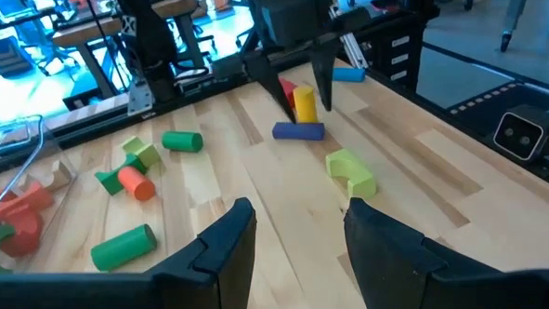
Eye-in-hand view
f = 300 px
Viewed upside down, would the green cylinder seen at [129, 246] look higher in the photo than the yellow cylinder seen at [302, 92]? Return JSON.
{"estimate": "yes"}

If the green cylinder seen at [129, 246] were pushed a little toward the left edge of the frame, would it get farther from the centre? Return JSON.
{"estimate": "yes"}

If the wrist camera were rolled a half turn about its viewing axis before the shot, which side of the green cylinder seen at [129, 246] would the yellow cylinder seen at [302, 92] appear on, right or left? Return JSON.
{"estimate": "left"}

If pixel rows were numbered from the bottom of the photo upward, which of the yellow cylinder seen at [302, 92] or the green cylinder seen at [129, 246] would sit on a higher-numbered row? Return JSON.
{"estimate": "the yellow cylinder"}

